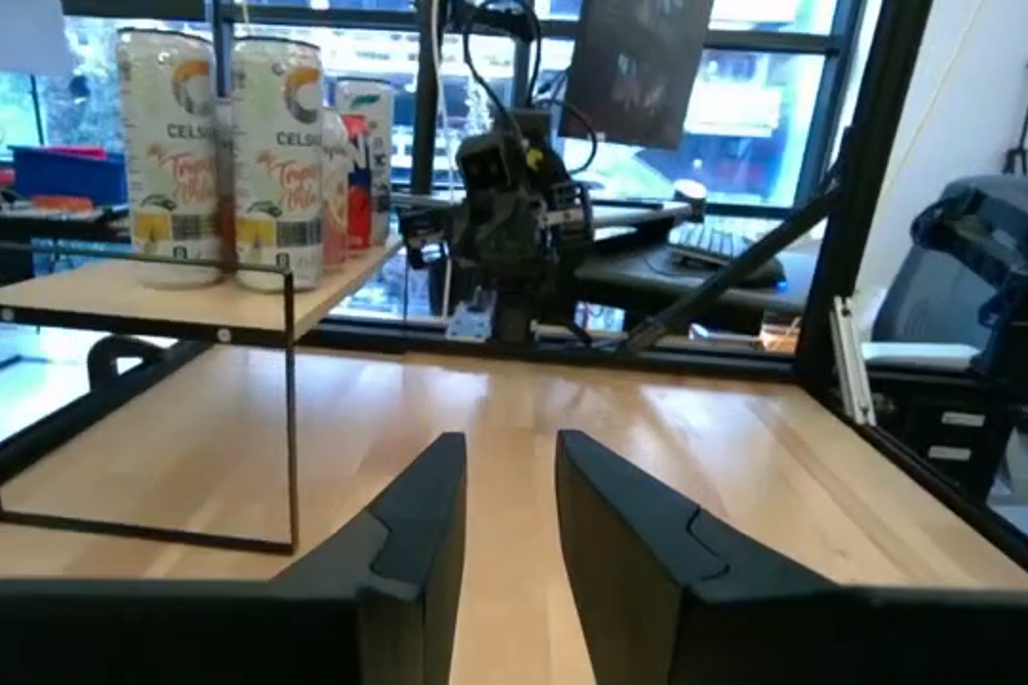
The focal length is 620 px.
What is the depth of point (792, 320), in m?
0.882
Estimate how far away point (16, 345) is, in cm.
312.6
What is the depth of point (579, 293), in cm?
104.4
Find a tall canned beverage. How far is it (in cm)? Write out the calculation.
Position in the image: (276, 65)
Edge pixels: (277, 39), (277, 265)
Size in pixels = 265 − 39 = 226 px
Actual size ≈ 13.4 cm
Distance = focal length × actual size / size in pixels = 620 × 13.4 / 226 = 36.8 cm
